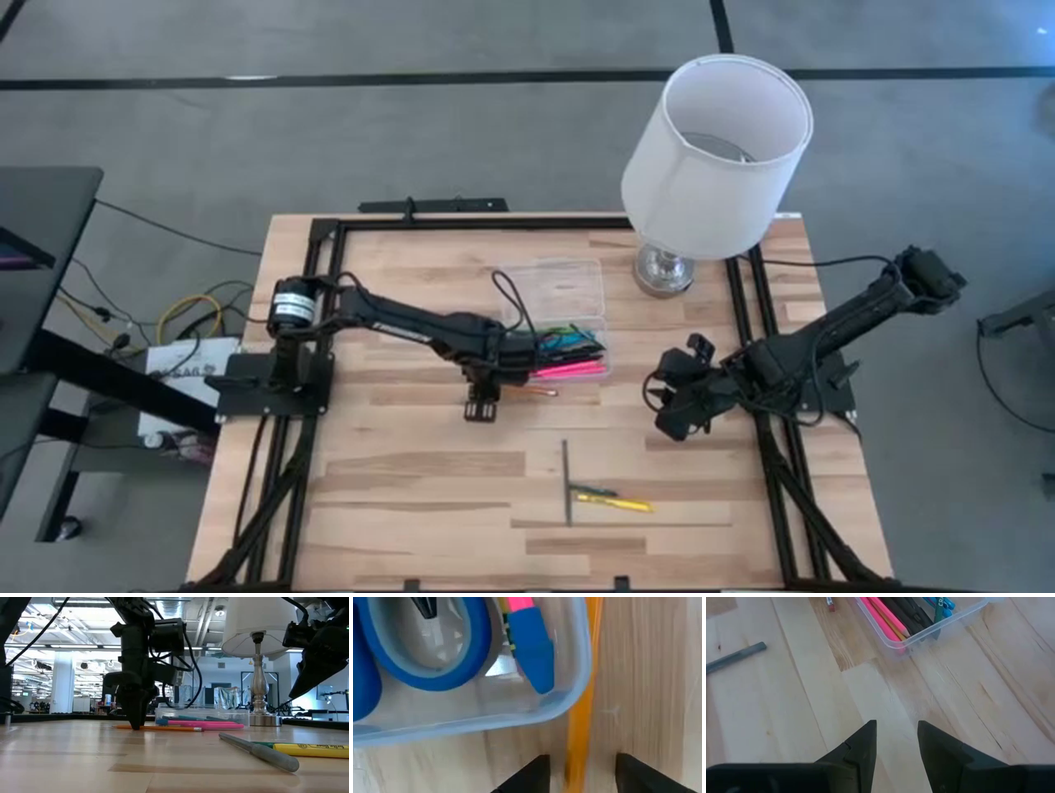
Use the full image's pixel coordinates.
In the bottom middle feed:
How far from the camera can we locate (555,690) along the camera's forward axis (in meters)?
0.098

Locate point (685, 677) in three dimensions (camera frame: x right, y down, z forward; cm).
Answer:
(5.6, -0.6, 9.2)

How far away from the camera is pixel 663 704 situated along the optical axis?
0.094 meters

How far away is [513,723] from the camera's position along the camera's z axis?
0.101 metres

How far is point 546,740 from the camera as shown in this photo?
0.102 m

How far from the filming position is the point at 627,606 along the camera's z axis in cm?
9.1

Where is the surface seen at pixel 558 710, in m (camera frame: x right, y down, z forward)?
(0.011, 0.006, 0.098)

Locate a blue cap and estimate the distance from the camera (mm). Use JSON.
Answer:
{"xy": [524, 622], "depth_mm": 83}

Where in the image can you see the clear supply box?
(455, 717)

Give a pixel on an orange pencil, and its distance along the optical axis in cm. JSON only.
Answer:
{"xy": [579, 734], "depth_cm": 10.0}

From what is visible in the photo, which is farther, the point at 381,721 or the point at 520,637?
the point at 381,721

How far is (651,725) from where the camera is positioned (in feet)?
0.316

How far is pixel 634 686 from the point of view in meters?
0.095

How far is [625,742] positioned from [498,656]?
5.5cm

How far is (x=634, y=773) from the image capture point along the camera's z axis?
0.267 ft

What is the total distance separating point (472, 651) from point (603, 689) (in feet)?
0.149

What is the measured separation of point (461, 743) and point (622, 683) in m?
0.063

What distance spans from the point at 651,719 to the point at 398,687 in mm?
92

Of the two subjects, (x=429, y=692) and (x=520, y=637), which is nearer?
(x=520, y=637)
